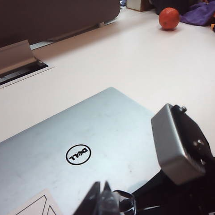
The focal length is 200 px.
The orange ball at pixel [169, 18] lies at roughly 28.7 inches from the camera.
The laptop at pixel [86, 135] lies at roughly 14.2 inches from the camera.
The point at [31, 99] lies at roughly 19.2 inches from the camera.
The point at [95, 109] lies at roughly 16.2 inches from the camera.
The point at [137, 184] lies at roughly 11.2 inches from the camera.
